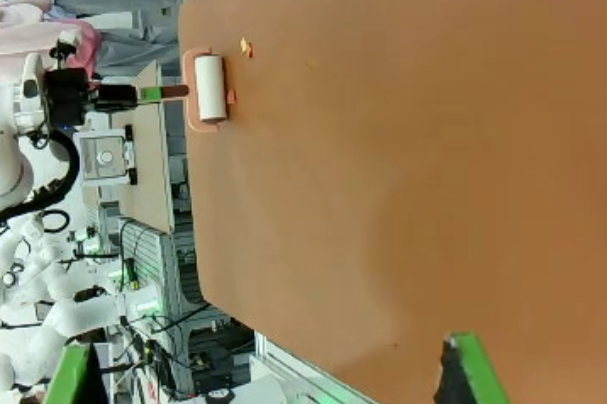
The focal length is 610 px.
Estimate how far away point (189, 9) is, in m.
1.13
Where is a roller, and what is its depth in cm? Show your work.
Location: (207, 101)
Opposite edges: (205, 50), (212, 130)
Size in the image = √((212 − 205)² + (130 − 50)²) = 80 px
True size ≈ 12.9 cm
Depth = focal length × true size ÷ size in the image = 610 × 12.9 ÷ 80 = 98.4 cm
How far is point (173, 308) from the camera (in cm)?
225.1
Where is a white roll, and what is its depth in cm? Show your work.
Location: (207, 65)
Opposite edges: (207, 54), (213, 120)
Size in the image = √((213 − 207)² + (120 − 54)²) = 66 px
True size ≈ 10.6 cm
Depth = focal length × true size ÷ size in the image = 610 × 10.6 ÷ 66 = 98.0 cm
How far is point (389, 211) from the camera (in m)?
0.59
